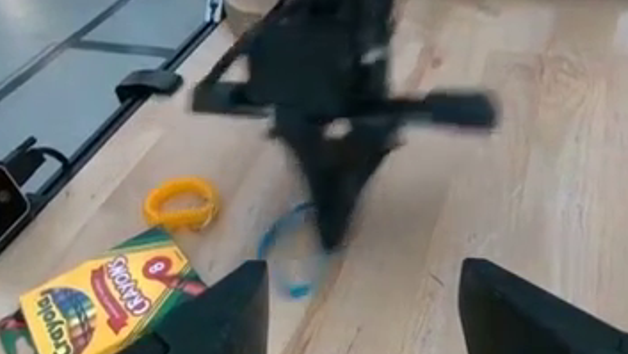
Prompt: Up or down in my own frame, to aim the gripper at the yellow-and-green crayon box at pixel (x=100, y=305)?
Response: down

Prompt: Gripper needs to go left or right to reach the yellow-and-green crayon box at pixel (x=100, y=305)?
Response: left

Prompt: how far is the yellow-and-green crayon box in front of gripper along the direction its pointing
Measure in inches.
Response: 8 inches

